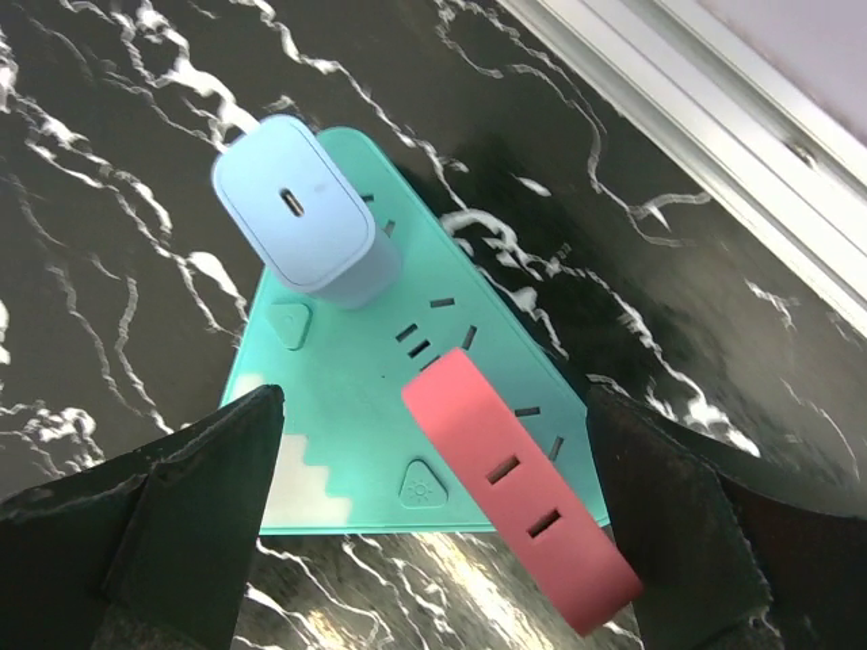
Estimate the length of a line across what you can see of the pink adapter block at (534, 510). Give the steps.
Physical size: about 5.8 cm
Endpoints: (427, 369), (613, 614)
Apparent size = sqrt((613 - 427)^2 + (614 - 369)^2) = 308 px
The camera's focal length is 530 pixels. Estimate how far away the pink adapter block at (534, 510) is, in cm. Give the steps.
Depth = focal length * physical size / apparent size = 530 * 5.8 / 308 = 10.0 cm
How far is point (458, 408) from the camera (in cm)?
10.6
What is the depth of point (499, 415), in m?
0.103
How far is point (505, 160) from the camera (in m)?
0.188
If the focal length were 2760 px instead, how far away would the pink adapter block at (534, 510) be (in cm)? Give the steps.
Depth = focal length * physical size / apparent size = 2760 * 5.8 / 308 = 52.0 cm
